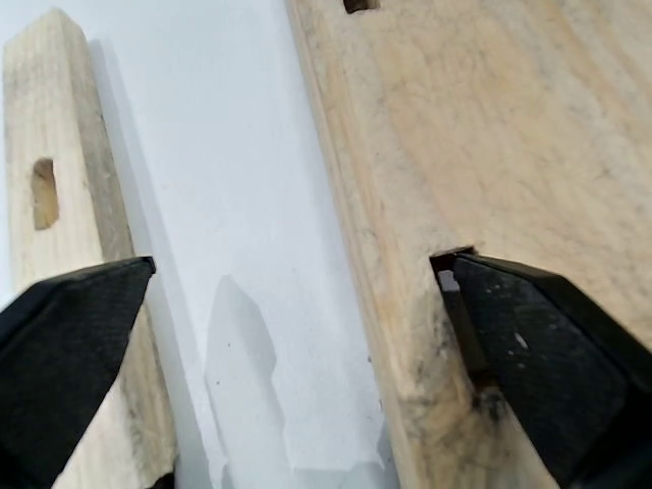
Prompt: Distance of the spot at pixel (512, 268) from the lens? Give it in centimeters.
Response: 6.9 centimeters

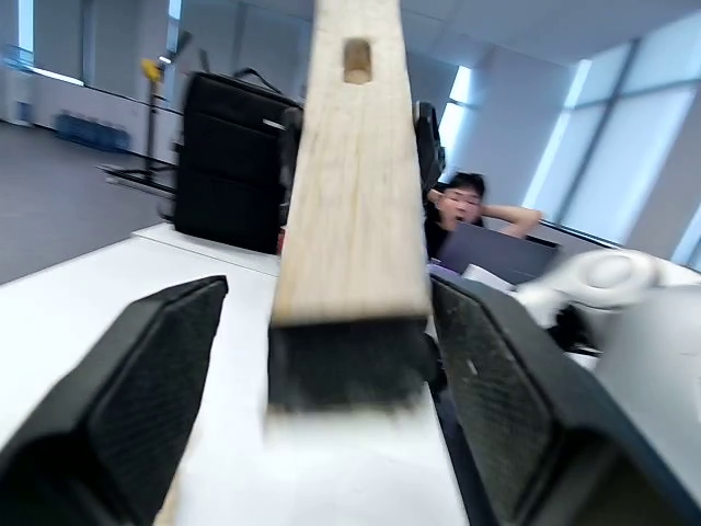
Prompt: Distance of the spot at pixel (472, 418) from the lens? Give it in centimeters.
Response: 7.2 centimeters

